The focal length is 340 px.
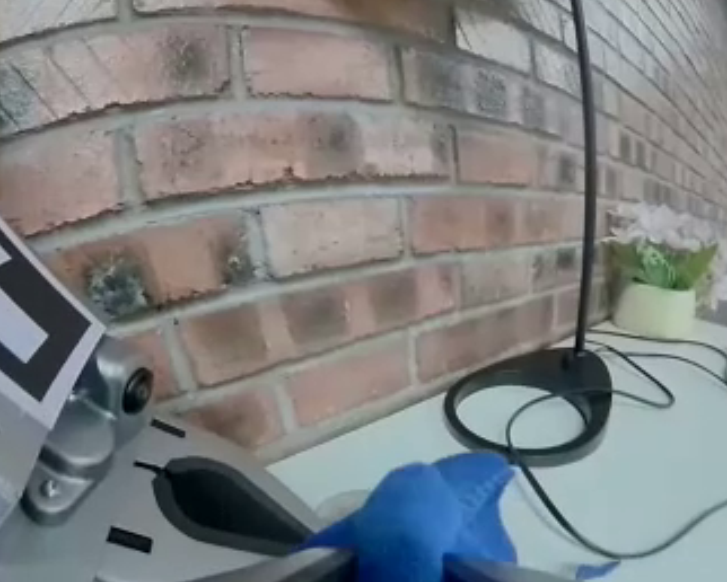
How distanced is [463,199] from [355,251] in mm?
121

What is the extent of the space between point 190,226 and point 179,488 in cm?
15.2

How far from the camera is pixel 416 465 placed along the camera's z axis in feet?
0.335

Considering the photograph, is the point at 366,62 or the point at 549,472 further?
the point at 366,62

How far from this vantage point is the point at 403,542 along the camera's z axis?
0.261ft

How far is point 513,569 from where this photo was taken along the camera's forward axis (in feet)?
0.218

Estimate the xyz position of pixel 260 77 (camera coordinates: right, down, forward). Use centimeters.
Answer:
(-6.7, -14.1, 21.4)

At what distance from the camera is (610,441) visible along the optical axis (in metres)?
0.212

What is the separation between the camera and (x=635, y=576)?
0.101m

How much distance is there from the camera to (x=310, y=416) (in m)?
0.261

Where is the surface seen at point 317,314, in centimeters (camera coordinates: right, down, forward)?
(-3.5, 1.7, 25.5)

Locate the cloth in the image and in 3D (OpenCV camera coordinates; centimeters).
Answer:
(418, 519), at (1.6, 6.7, 8.4)

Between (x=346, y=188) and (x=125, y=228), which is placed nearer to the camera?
(x=125, y=228)

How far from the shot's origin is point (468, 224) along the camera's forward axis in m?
0.316

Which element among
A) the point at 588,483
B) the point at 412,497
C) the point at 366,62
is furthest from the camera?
the point at 366,62

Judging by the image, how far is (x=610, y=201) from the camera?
0.454 metres

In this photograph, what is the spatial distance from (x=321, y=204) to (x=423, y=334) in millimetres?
145

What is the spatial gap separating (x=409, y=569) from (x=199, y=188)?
0.737 feet
